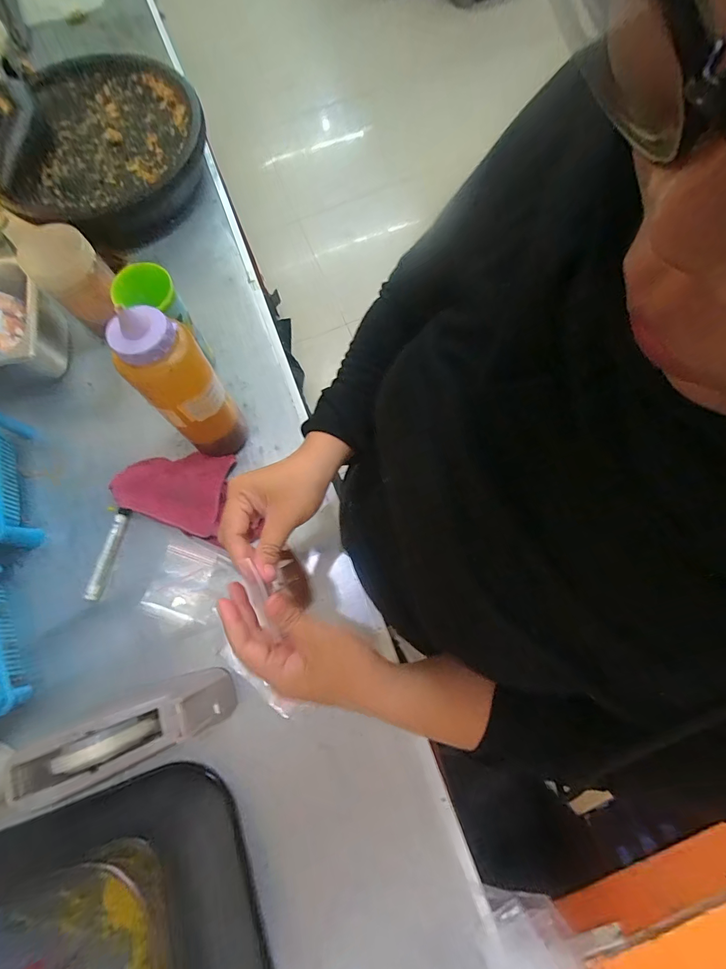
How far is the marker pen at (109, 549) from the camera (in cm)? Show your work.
Opposite edges: (126, 509), (90, 602)
Actual size across the view: about 13.7 cm
Size in pixels = sqrt((126 - 90)^2 + (602 - 509)^2) = 100 px
Focal length: about 380 px
Depth = focal length * actual size / size in pixels = 380 * 13.7 / 100 = 52.1 cm
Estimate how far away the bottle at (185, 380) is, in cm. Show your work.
Opposite edges: (114, 314), (245, 444)
Actual size across the view: about 22.5 cm
Size in pixels = sqrt((245 - 114)^2 + (444 - 314)^2) = 185 px
Depth = focal length * actual size / size in pixels = 380 * 22.5 / 185 = 46.2 cm
